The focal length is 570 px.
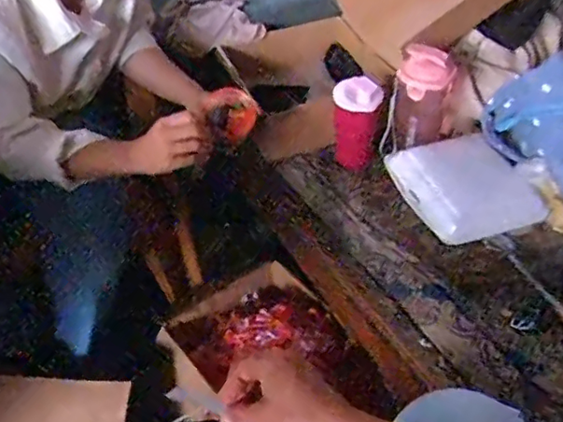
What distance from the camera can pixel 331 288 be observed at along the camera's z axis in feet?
2.922

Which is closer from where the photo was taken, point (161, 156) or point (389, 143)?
point (161, 156)

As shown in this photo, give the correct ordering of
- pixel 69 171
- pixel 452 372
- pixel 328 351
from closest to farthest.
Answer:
pixel 452 372
pixel 69 171
pixel 328 351

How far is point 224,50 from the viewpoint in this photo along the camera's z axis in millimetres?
1033

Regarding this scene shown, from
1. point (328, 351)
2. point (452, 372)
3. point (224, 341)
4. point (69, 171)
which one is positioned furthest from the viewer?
point (224, 341)

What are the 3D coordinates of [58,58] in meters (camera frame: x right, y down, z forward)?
(-0.323, -0.221, 0.830)

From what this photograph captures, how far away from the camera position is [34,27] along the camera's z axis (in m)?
0.791

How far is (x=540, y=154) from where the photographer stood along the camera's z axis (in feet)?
2.716

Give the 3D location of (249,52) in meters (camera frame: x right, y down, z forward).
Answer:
(-0.057, -0.285, 1.036)

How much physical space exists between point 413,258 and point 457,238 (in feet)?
0.221

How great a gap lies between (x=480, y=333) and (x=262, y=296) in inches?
18.09

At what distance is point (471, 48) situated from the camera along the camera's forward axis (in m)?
0.944

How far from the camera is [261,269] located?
1060 mm

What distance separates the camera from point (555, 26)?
969mm

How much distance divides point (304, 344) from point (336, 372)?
6.7cm

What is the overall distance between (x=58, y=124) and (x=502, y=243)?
0.666m

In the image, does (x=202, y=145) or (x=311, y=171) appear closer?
(x=202, y=145)

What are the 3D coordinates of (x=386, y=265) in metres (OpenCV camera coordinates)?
(0.150, 0.078, 0.826)

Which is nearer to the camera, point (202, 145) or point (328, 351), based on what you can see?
point (202, 145)

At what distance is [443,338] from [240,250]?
0.433 m

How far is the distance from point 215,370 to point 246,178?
33.4cm

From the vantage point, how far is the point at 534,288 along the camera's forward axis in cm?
74.1

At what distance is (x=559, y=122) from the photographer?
78.2cm
